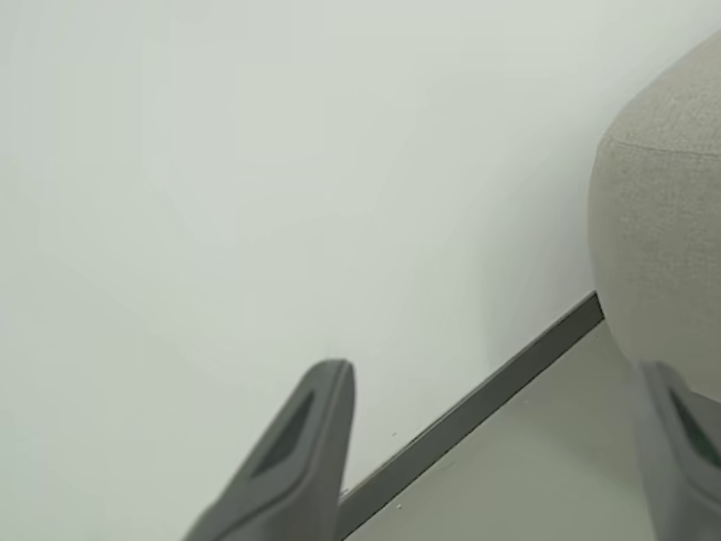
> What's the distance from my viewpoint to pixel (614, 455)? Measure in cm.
70.4
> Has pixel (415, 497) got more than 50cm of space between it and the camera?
Yes.
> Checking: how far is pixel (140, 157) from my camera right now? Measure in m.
0.621
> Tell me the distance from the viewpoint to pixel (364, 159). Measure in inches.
27.5
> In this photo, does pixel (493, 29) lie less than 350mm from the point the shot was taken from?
No.
